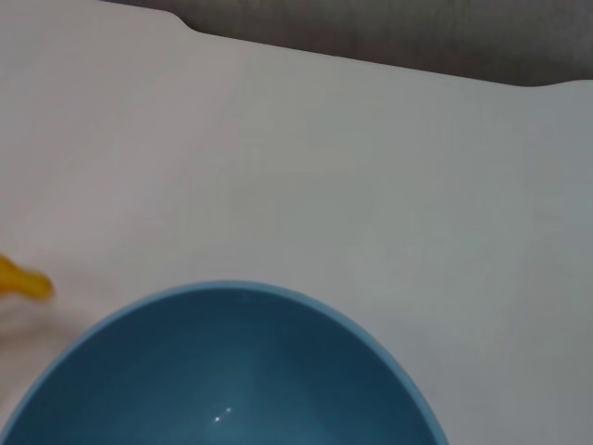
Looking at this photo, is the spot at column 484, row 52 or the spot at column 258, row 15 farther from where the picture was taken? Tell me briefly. It's the spot at column 258, row 15.
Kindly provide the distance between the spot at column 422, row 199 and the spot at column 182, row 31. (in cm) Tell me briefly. My estimate is 31.4 centimetres.
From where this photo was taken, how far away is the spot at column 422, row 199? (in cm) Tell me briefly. Depth: 38.1 centimetres.
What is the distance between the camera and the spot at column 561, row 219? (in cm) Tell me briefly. Close to 35.8 centimetres.
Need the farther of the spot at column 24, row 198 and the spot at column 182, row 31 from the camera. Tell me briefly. The spot at column 182, row 31, by depth.
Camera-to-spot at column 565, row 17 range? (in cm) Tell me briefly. Around 41.8 centimetres.
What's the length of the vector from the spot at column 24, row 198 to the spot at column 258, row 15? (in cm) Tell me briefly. Approximately 27.2 centimetres.
